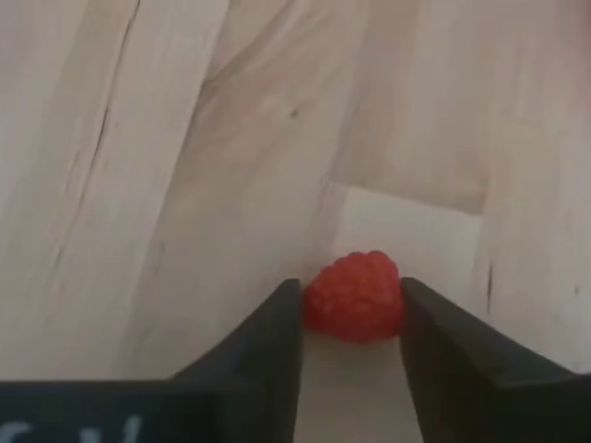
measured distance the red raspberry at x=353, y=286 to point x=473, y=185: 5.0 centimeters
viewer distance to the red raspberry at x=353, y=286: 9.4 centimeters
distance from camera to point x=372, y=74: 12.2 centimeters
viewer distance to point x=358, y=100: 12.0 centimeters
point-to-point distance point x=569, y=358–point x=372, y=74: 9.8 centimeters
Euclidean distance point x=358, y=100 to point x=36, y=170: 9.8 centimeters
point x=569, y=358 distance to camera: 10.3 centimeters
